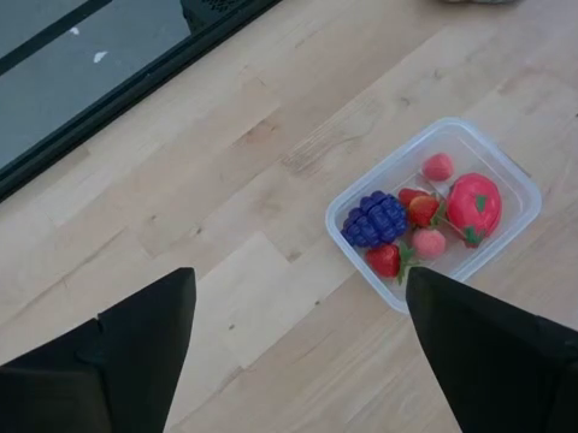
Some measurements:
Operator: Quick check: fingertips to the large red fruit seen at (473, 212), along the approach axis, how far in mm? Answer in a sentence.
Robot: Depth-wise, along the approach, the large red fruit seen at (473, 212) lies in front of the fingers by 231 mm.
Operator: Quick check: fingertips to the red strawberry seen at (425, 205), along the approach axis, how far in mm? Answer in a sentence.
Robot: Depth-wise, along the approach, the red strawberry seen at (425, 205) lies in front of the fingers by 241 mm.
Operator: Left or right of the gripper: the large red fruit seen at (473, 212)? Answer in a sentence.
Robot: To center on the large red fruit seen at (473, 212), the arm must translate right.
Operator: quick check: the red strawberry seen at (425, 205) left or right of the tool tip
Answer in a sentence.
Robot: Relative to the end effector, the red strawberry seen at (425, 205) falls on the right.
